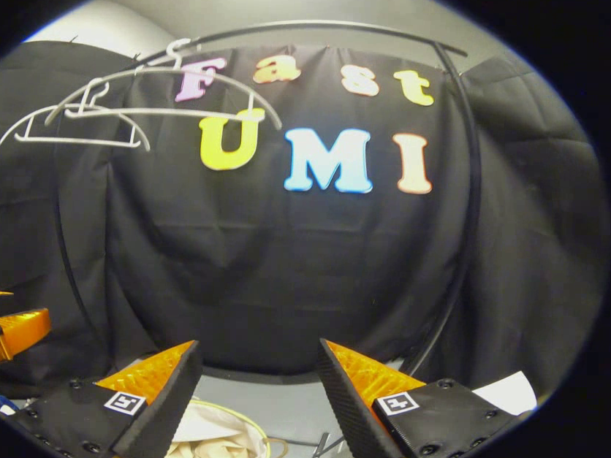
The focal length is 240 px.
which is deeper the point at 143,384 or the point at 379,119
The point at 379,119
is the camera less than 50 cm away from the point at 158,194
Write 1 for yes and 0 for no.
0
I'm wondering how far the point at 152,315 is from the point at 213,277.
Approx. 42.3 cm
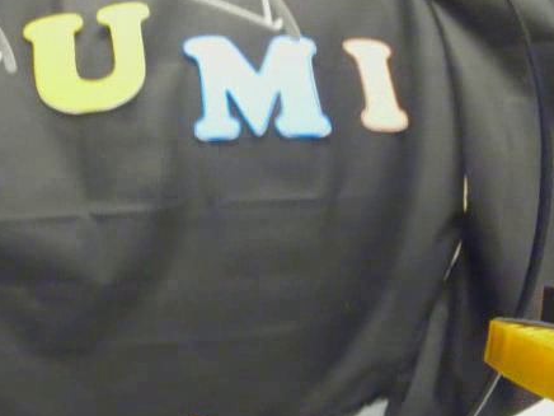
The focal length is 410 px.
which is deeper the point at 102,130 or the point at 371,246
The point at 371,246
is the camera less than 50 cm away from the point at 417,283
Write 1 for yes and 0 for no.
0
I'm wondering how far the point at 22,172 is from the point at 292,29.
Approx. 77.9 cm
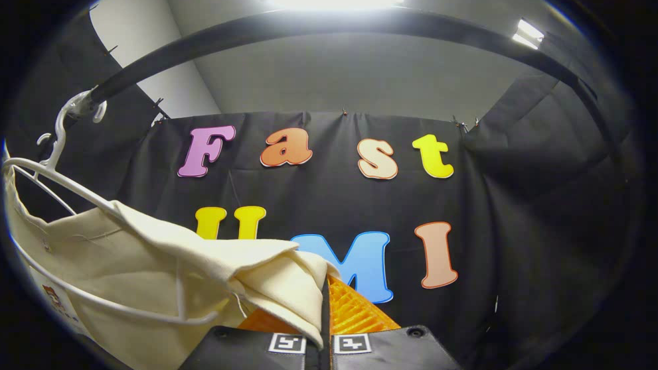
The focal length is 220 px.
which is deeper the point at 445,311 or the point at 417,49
The point at 417,49
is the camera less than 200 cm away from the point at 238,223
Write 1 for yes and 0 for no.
1
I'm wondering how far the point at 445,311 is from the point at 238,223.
Approx. 84.7 cm
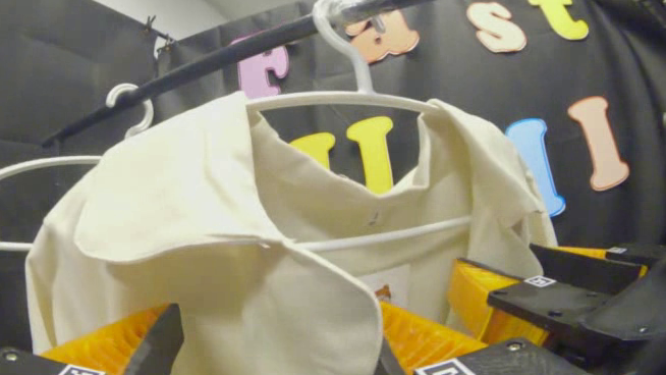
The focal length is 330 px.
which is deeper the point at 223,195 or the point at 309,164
The point at 309,164
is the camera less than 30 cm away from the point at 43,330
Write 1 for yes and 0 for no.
1
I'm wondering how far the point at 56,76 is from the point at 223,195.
Approx. 104.0 cm
